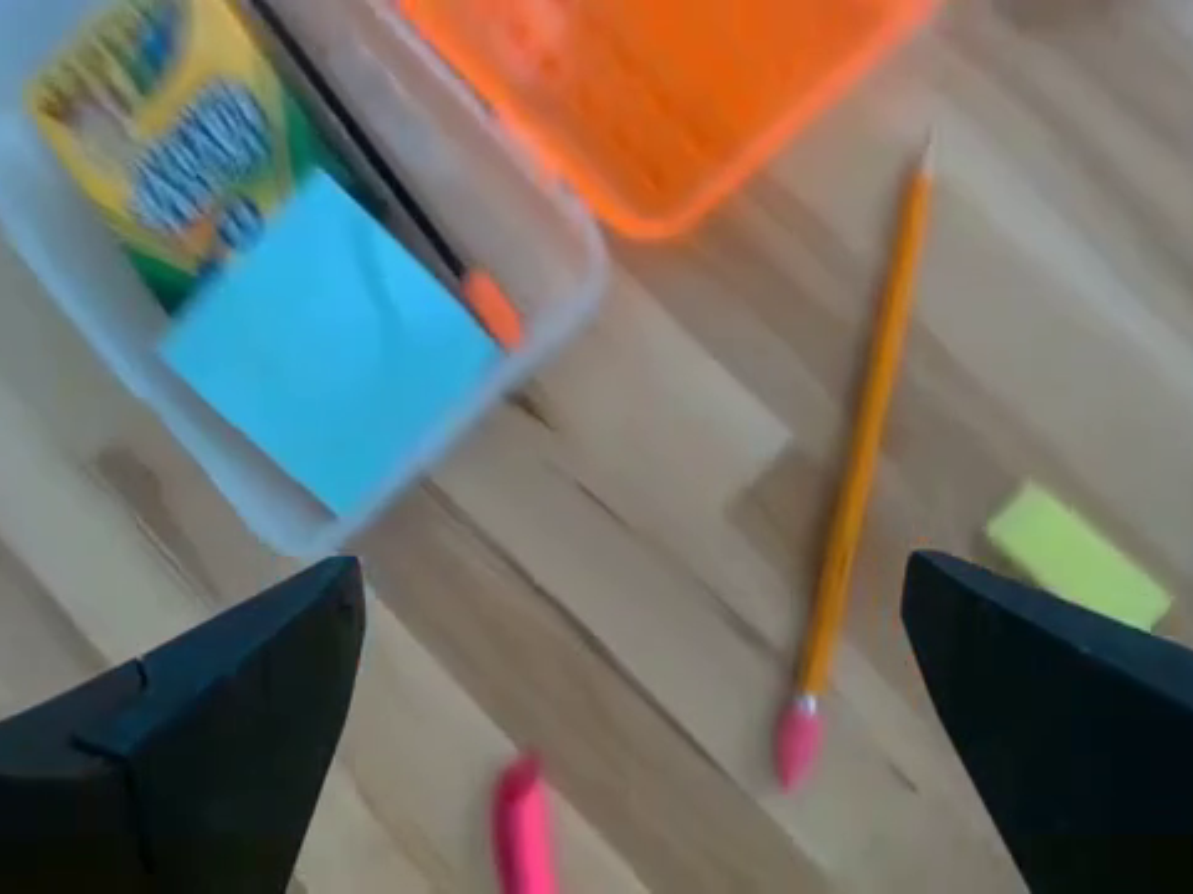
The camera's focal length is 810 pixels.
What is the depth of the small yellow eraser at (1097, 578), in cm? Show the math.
Actual size ≈ 5.6 cm
Edge pixels: (1002, 510), (1159, 622)
Size in the image = sqrt((1159 - 1002)^2 + (622 - 510)^2) = 193 px
Distance = focal length * actual size / size in the image = 810 * 5.6 / 193 = 23.5 cm
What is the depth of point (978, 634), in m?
0.090
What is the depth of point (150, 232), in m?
0.245
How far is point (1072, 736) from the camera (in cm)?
7.6
